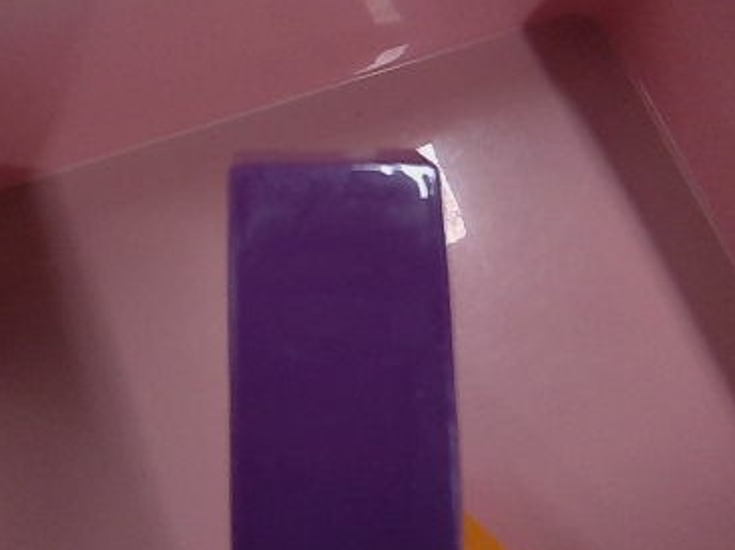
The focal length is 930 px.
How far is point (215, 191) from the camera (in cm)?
32.0
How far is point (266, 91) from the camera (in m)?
0.325
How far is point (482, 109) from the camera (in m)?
0.337
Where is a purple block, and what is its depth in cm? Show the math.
Position in the image: (344, 428)
Endpoints: (233, 398), (452, 396)
Span in pixels = √((452 − 233)² + (398 − 396)²) = 219 px
True span ≈ 3.0 cm
Depth = focal length × true span / span in pixels = 930 × 3.0 / 219 = 12.7 cm
